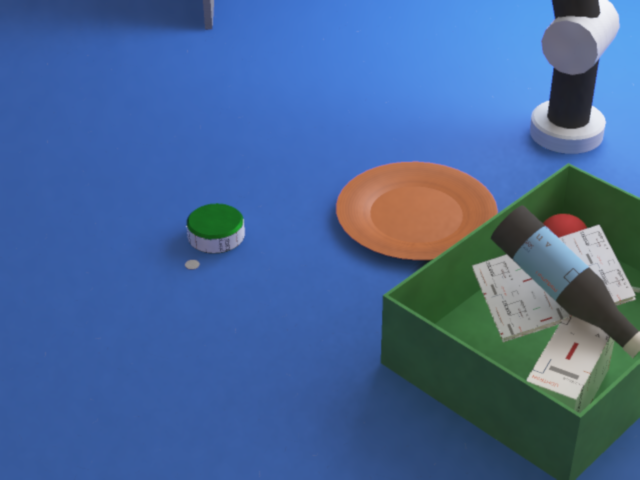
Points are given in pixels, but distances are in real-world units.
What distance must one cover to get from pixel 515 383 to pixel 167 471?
1.411 ft

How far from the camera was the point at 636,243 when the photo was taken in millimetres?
1723

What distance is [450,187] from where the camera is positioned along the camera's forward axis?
189.5 cm

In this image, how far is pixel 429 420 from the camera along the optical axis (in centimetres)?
152.5

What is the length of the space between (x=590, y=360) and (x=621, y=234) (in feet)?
1.03

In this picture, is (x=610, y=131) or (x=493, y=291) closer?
(x=493, y=291)

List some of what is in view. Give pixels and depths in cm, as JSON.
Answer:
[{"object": "bottle", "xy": [563, 276], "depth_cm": 149.9}]

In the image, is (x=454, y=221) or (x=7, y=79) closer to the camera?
(x=454, y=221)

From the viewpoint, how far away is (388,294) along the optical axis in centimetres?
153.1

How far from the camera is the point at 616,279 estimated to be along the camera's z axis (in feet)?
5.11

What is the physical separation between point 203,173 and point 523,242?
622 millimetres

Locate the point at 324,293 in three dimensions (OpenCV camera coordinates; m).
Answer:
(0.006, 0.076, 1.714)

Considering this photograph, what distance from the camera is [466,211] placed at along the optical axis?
1.85m

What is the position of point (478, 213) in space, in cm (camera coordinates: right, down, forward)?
(24.0, -4.0, 183.8)

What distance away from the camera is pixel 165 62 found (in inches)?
87.16

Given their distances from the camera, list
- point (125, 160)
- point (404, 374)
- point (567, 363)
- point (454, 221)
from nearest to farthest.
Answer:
1. point (567, 363)
2. point (404, 374)
3. point (454, 221)
4. point (125, 160)

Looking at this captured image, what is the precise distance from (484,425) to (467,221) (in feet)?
1.37

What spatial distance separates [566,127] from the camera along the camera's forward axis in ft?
6.47
